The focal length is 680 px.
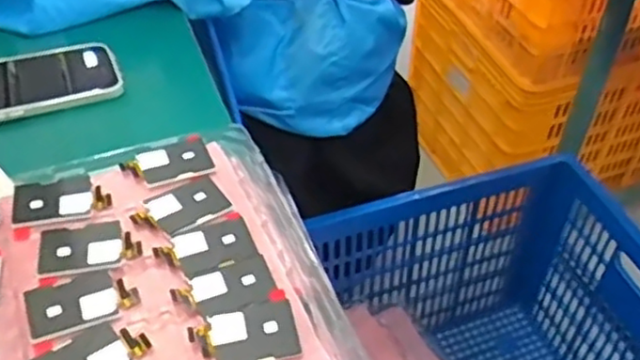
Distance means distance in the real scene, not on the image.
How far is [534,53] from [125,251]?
3.166ft

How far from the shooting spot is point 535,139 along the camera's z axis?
1.326 m

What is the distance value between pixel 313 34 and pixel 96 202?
50.1 centimetres

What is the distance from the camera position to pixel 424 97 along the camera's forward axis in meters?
1.634

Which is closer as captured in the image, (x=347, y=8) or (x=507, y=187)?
(x=347, y=8)

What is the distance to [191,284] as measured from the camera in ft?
1.344

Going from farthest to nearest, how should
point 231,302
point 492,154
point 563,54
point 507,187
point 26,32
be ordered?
point 492,154 > point 563,54 > point 507,187 > point 26,32 > point 231,302

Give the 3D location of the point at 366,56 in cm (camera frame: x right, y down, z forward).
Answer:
(6.7, -17.0, 94.7)

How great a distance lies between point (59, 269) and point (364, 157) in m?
0.699

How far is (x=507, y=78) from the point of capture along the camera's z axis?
1269mm

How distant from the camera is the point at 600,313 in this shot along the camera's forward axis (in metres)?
1.208

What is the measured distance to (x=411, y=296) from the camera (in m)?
1.206

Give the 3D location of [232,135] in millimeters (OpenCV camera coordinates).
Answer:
(-64, -33, 520)

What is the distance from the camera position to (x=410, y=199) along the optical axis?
1049mm

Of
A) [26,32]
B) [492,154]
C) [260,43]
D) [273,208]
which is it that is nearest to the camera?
[273,208]

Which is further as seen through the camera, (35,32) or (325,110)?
(325,110)

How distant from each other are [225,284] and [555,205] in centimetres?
89.1

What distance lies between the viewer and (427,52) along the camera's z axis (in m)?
1.548

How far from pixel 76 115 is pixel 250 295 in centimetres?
30.0

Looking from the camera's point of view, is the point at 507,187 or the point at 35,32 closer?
the point at 35,32

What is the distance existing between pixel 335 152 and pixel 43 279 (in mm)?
642

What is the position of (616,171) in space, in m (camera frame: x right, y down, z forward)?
(0.716, -0.021, 1.580)

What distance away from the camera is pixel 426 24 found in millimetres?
1513
